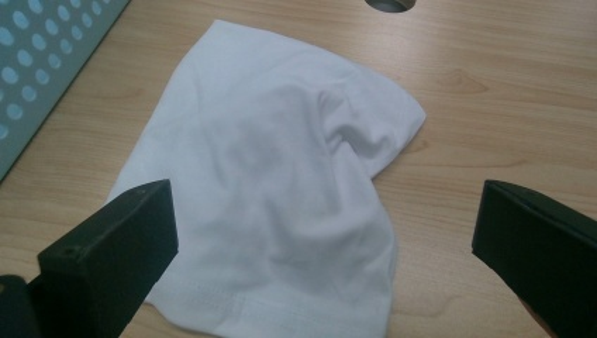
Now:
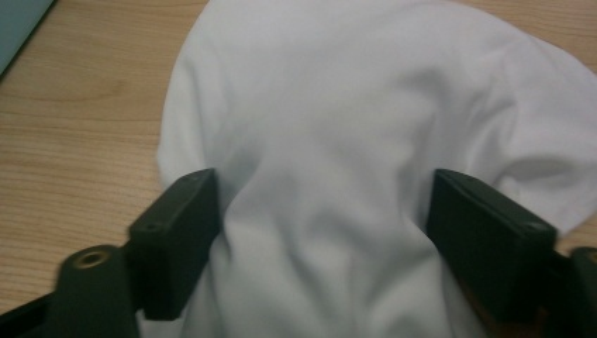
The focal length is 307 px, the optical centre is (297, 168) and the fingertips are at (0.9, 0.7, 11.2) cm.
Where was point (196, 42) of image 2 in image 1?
[184, 68]
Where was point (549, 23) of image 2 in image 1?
[398, 64]
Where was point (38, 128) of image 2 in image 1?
[92, 112]
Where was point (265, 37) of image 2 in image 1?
[222, 66]
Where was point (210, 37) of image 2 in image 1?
[192, 65]
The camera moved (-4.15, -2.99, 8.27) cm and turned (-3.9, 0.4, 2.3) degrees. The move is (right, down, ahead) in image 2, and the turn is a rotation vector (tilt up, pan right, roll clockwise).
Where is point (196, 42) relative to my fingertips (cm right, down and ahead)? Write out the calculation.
In image 1: (184, 68)
Lens distortion: small
Corrected for the turn = (184, 68) rotated by (3.9, -0.4, -2.3) degrees = (174, 49)
Disparity in x = 174 - 196 = -22 px
Pixels from centre = 174 - 297 = -123 px
Depth = (focal length * move right - pixels from centre * move ahead) / disparity = (307 * (-4.15) - (-123) * 8.27) / (-22) = (-1274.05 - (-1017.21)) / (-22) = -256.84 / (-22) = 11.7 cm
Right of the camera = (x - centre x) * depth / focal length = (196 - 297) * 11.7 / 307 = -3.8 cm
Down from the camera = (y - centre y) * depth / focal length = (42 - 168) * 11.7 / 307 = -4.8 cm
Offset = (right, down, depth) - fingertips = (-3.8, -4.8, 11.7) - (0.9, 0.7, 11.2) = (-4.7, -5.5, 0.5) cm
If I closed now, would that point be between the fingertips? no
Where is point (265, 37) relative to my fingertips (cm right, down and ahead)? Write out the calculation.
In image 1: (222, 66)
Lens distortion: small
Corrected for the turn = (222, 66) rotated by (3.9, -0.4, -2.3) degrees = (213, 45)
Disparity in x = 213 - 265 = -52 px
Pixels from centre = 213 - 297 = -84 px
Depth = (focal length * move right - pixels from centre * move ahead) / disparity = (307 * (-4.15) - (-84) * 8.27) / (-52) = (-1274.05 - (-694.68)) / (-52) = -579.37 / (-52) = 11.1 cm
Right of the camera = (x - centre x) * depth / focal length = (265 - 297) * 11.1 / 307 = -1.2 cm
Down from the camera = (y - centre y) * depth / focal length = (37 - 168) * 11.1 / 307 = -4.7 cm
Offset = (right, down, depth) - fingertips = (-1.2, -4.7, 11.1) - (0.9, 0.7, 11.2) = (-2.1, -5.4, -0.1) cm
If I closed now, would that point be between the fingertips? no
